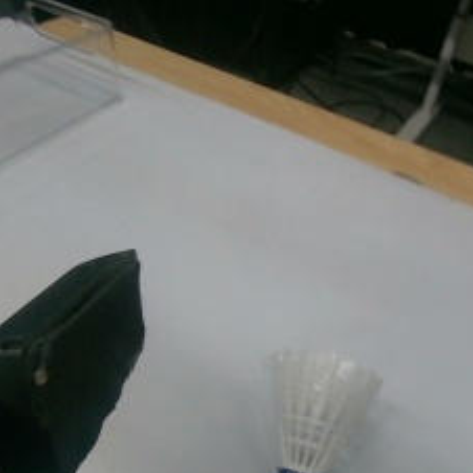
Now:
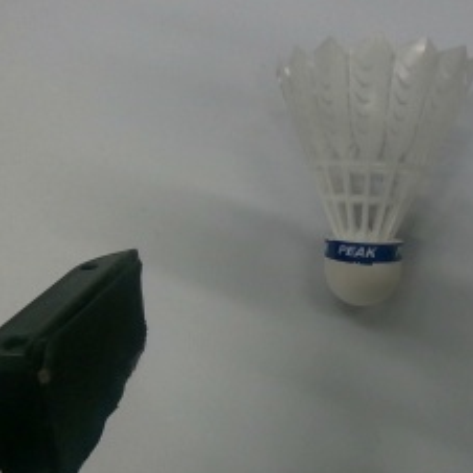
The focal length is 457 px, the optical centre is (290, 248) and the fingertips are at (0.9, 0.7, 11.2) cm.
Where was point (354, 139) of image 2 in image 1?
[310, 404]
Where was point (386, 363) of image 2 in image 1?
out of view
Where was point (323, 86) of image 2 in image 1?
[299, 371]
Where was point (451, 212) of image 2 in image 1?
out of view
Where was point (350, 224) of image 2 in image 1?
[296, 459]
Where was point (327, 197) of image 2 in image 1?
[285, 438]
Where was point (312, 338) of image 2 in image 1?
out of view
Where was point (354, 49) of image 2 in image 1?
[319, 356]
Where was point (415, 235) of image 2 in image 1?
out of view
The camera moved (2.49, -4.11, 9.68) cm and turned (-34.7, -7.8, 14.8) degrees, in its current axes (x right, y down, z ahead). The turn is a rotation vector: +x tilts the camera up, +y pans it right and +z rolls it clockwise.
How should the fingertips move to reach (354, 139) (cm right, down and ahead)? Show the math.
Same point in image 1: (310, 404)
Lens distortion: small
Corrected for the turn = (310, 404) rotated by (34.7, 7.8, -14.8) degrees = (377, 102)
Shift in y = 102 - 139 = -37 px
Pixels from centre = 102 - 248 = -146 px
Depth = (focal length × move down - pixels from centre × move ahead) / shift = (457 × (-4.11) - (-146) × 9.68) / (-37) = (-1878.27 - (-1413.28)) / (-37) = -464.99 / (-37) = 12.6 cm
Right of the camera = (x - centre x) × depth / focal length = (354 - 290) × 12.6 / 457 = 1.8 cm
Down from the camera = (y - centre y) × depth / focal length = (139 - 248) × 12.6 / 457 = -3.0 cm
From the fingertips = (right, down, depth) - fingertips = (1.8, -3.0, 12.6) - (0.9, 0.7, 11.2) = (0.9, -3.7, 1.4) cm
If I closed now, would that point be between the fingertips? no
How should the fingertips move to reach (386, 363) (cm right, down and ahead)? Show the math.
Same point in image 1: out of view, so can't triangulate
Estimated depth ≈ 16.4 cm
Right of the camera = (x - centre x) × depth / focal length = (386 - 290) × 16.4 / 457 = 3.4 cm
Down from the camera = (y - centre y) × depth / focal length = (363 - 248) × 16.4 / 457 = 4.1 cm
From the fingertips = (right, down, depth) - fingertips = (3.4, 4.1, 16.4) - (0.9, 0.7, 11.2) = (2.5, 3.4, 5.2) cm
If I closed now, would that point be between the fingertips? no
